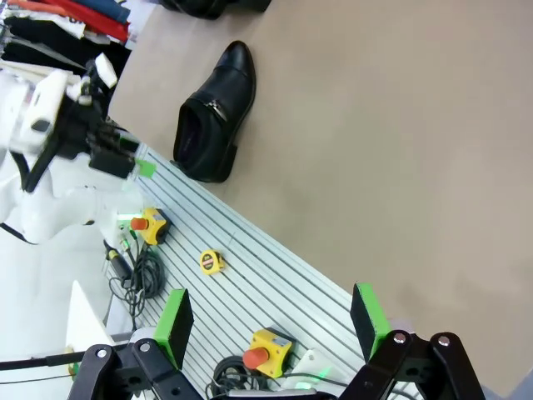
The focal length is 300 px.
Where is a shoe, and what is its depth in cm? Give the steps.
Position in the image: (212, 112)
Edge pixels: (186, 100), (244, 119)
Size in the image = sqrt((244 - 186)**2 + (119 - 100)**2) = 61 px
Actual size ~ 10.4 cm
Depth = focal length * actual size / size in the image = 300 * 10.4 / 61 = 51.1 cm
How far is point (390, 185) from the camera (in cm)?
37.3
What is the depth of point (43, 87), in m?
0.268
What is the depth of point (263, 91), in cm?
50.6
